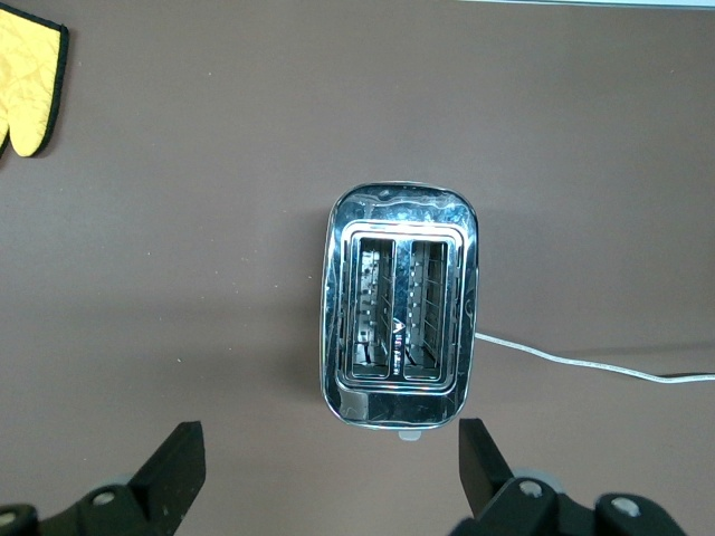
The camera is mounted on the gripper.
> The toaster is how far from the camera? Tell me briefly.
Around 43.3 cm.
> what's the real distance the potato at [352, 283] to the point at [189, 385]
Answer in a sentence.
I'd need a view that shows the potato, and this one doesn't.
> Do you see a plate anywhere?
no
> Please tell me the depth of the point at [223, 413] as seen from the camera. Tell me briefly.
61.6 cm.
> What is the distance between the camera and the point at [375, 128]? Answer in a sentence.
I'd estimate 60.3 cm.
